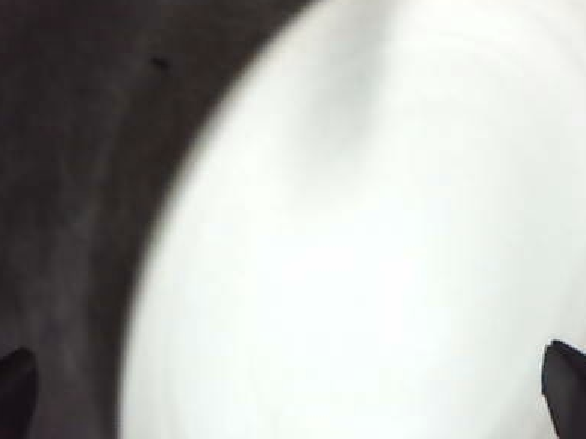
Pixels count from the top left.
Question: need to line the fingers up with the white plate at (438, 183), which way, left or right?
A: right B: left
Answer: A

Question: Tell me how far into the scene the white plate at (438, 183) sits, measured from the camera.
A: 206 millimeters B: 423 millimeters
Answer: A

